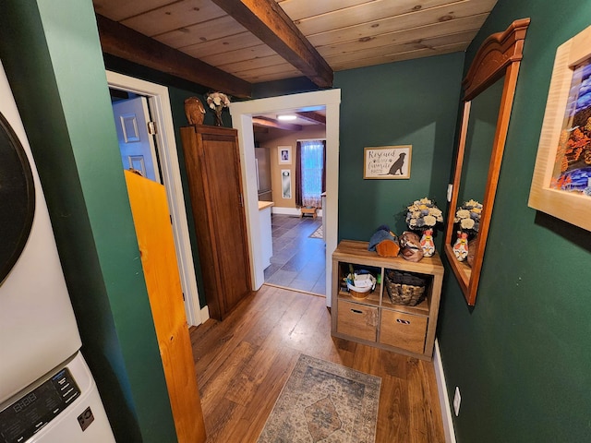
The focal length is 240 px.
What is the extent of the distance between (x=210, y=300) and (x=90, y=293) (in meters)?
1.66

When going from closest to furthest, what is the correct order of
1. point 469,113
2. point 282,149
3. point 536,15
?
point 536,15 < point 469,113 < point 282,149

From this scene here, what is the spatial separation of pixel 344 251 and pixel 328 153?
0.87 metres

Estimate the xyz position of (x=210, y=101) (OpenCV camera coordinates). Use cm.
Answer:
(-74, -105, 211)

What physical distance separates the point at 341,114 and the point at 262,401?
2239 mm

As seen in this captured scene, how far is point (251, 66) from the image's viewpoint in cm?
190

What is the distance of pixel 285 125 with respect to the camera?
17.8 ft

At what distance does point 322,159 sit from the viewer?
6008 millimetres

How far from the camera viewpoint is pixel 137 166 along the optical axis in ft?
6.38

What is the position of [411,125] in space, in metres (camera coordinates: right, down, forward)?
(0.91, -0.76, 1.90)

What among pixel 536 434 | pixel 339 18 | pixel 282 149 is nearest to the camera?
pixel 536 434

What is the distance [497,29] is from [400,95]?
79 centimetres

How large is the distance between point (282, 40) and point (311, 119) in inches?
134

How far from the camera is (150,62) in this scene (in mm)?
1446

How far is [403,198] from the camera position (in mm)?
2043

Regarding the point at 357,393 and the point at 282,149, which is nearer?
the point at 357,393

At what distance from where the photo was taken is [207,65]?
1.85 meters

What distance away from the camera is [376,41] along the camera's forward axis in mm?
1477

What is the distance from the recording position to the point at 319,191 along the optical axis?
6.33 m

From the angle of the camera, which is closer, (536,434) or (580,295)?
(580,295)

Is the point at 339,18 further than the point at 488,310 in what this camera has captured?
Yes

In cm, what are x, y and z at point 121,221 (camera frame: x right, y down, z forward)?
(-57, 0, 80)

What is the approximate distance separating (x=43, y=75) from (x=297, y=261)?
328 centimetres
